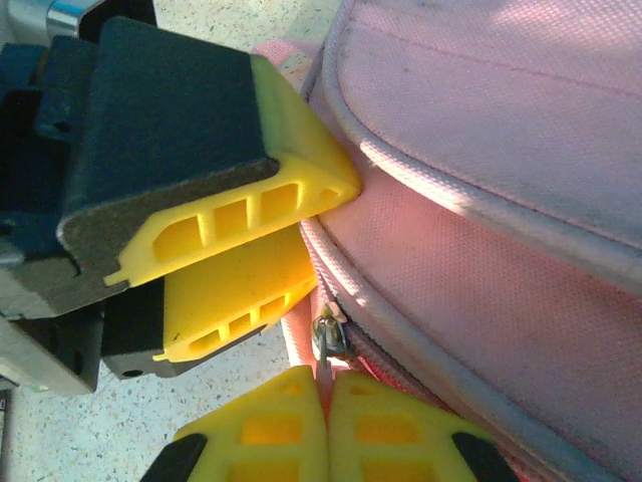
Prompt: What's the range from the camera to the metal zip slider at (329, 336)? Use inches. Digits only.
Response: 3.6

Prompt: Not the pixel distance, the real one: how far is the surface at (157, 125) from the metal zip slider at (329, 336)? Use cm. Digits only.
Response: 5.8

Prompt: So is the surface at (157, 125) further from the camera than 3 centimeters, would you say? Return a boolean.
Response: True

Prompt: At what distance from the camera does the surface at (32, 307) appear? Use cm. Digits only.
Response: 6.6

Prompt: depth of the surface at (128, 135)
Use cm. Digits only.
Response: 6.8

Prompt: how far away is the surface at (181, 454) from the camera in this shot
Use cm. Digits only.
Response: 5.8

